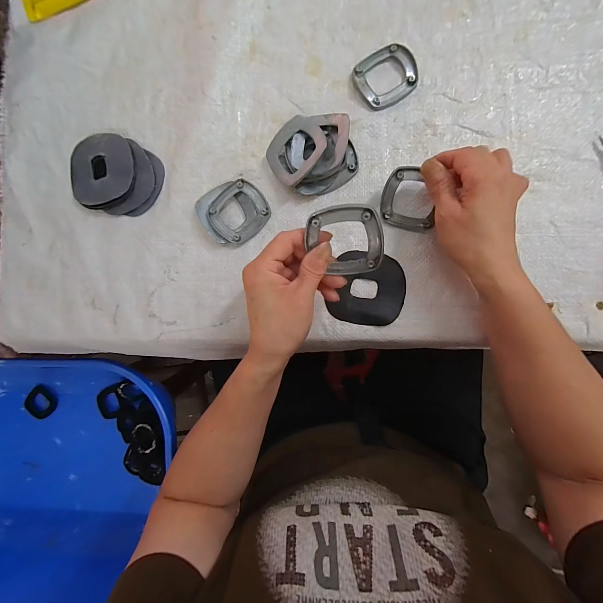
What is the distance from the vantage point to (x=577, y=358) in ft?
0.753

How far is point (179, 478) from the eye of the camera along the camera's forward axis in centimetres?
27.0

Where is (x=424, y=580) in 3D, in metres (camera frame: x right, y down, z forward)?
(0.084, 0.189, 0.196)

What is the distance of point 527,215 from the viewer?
291 mm

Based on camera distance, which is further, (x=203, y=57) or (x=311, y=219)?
(x=203, y=57)

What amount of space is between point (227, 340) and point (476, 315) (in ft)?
0.870

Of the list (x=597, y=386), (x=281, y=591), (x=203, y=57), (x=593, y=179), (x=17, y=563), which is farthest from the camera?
(x=17, y=563)

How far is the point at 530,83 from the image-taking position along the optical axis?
29.1cm

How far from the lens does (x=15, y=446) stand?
0.621 meters

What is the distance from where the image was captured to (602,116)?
0.283 m

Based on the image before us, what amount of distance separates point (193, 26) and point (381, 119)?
0.236 metres

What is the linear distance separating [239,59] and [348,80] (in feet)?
0.396

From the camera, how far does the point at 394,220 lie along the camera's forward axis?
298 millimetres

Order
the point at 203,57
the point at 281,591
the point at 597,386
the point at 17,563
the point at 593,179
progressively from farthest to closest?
the point at 17,563 > the point at 203,57 > the point at 593,179 > the point at 597,386 > the point at 281,591

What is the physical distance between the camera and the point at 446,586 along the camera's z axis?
0.188m

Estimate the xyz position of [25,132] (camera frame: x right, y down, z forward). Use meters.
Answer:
(-0.332, -0.203, 0.346)

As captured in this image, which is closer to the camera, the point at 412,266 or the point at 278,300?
the point at 278,300

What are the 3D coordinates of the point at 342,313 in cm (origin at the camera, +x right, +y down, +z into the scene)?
(4.4, 1.2, 30.7)

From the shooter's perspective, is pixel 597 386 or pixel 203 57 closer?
pixel 597 386

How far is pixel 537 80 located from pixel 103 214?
485mm

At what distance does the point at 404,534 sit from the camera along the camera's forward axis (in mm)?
221

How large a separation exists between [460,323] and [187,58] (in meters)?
0.417

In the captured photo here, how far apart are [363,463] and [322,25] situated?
0.472 m
